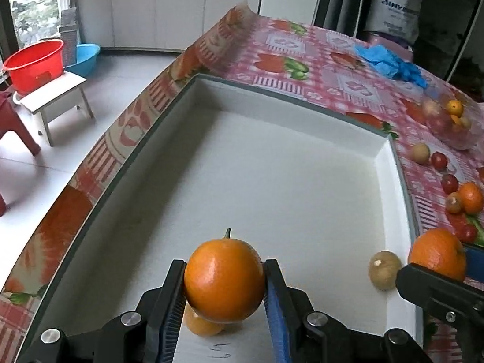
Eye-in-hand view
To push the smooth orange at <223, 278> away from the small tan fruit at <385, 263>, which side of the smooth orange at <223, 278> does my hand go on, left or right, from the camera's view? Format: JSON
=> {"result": "right"}
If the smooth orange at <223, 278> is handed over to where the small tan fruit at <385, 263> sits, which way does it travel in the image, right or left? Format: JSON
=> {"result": "right"}
